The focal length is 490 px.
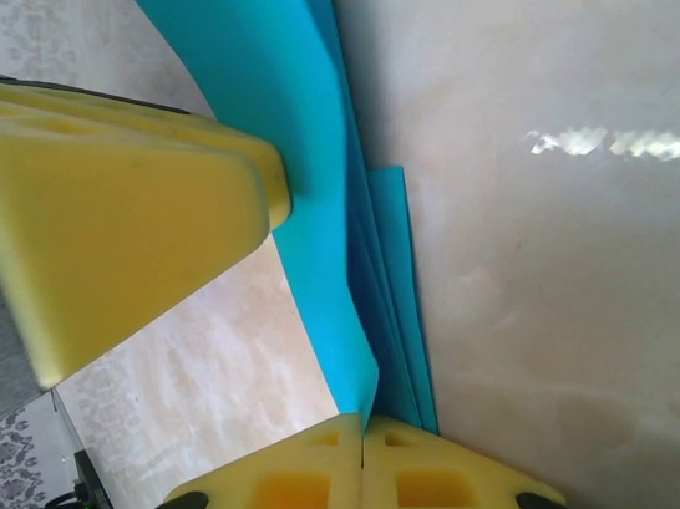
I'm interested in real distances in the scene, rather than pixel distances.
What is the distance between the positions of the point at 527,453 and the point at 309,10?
0.073m

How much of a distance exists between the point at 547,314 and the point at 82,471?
1.654 feet

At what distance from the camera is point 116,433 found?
31.8 centimetres

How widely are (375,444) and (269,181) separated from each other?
0.155 feet

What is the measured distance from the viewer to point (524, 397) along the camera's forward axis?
0.066m

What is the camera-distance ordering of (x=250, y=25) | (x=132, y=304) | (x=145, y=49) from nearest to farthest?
(x=132, y=304) < (x=250, y=25) < (x=145, y=49)

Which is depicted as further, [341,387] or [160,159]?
[341,387]

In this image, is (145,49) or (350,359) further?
(145,49)

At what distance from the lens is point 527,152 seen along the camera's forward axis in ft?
0.195

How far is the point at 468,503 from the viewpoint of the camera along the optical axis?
0.067m

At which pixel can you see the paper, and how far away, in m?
(325,237), 0.087 m

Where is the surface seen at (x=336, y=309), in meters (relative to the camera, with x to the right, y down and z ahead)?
(-0.001, 0.010, 0.091)

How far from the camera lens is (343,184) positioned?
3.10 inches

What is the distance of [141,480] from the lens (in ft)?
0.946

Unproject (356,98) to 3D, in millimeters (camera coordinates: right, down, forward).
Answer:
(3, -26, 82)

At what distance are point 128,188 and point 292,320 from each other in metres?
0.057

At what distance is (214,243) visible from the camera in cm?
7.3

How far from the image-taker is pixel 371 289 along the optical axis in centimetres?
8.2
